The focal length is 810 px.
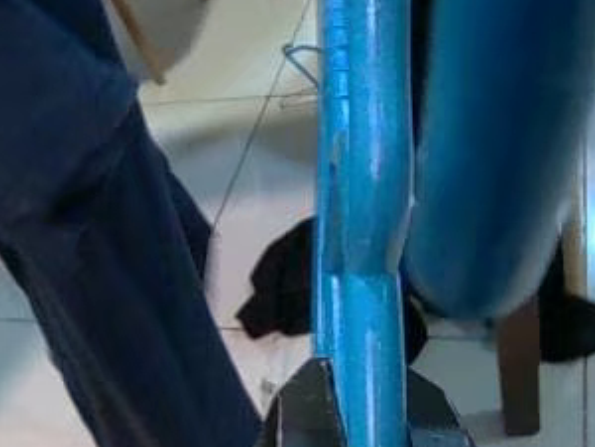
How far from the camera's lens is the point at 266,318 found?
1209 mm

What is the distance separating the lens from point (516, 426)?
3.147ft

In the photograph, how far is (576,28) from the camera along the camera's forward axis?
0.067 metres

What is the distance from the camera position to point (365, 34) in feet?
0.295

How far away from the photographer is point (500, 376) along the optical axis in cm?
90.3

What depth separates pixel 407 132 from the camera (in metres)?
0.086

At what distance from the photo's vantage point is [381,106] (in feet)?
0.282

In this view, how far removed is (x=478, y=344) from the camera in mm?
1071
